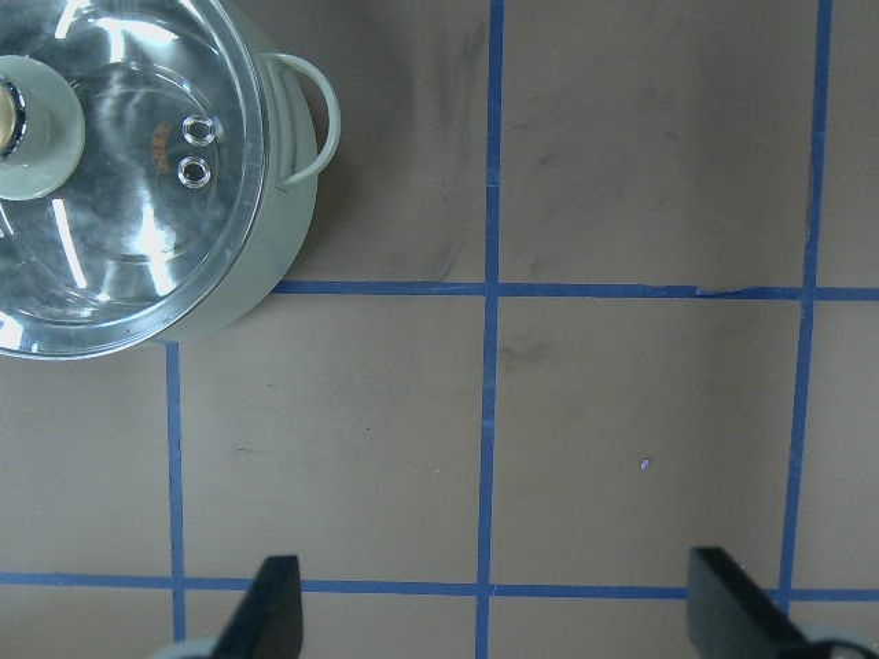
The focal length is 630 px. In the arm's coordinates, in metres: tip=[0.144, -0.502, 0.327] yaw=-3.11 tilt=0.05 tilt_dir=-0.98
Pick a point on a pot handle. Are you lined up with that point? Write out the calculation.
Pot handle: at (297, 65)
Where the gripper would land: (471, 384)
Offset right in the image ≈ -0.094 m
Offset up in the image ≈ 0.195 m
Image right, in the arm's axes = (cos(yaw), sin(yaw)) = (cos(-3.11), sin(-3.11)) = (-1.000, -0.032)
Image up, in the arm's axes = (-sin(yaw), cos(yaw)) = (0.032, -1.000)
Move = offset right × image right + offset up × image up = -0.094 × (-1.000, -0.032) + 0.195 × (0.032, -1.000) = (0.100, -0.192) m
Target = tip + move = (0.144, -0.502) + (0.100, -0.192) = (0.244, -0.694) m
Length of the move = √(0.100² + (-0.192)²) = 0.216 m
Lined up (within 0.02 m)? 0.216 ≥ 0.02, so no
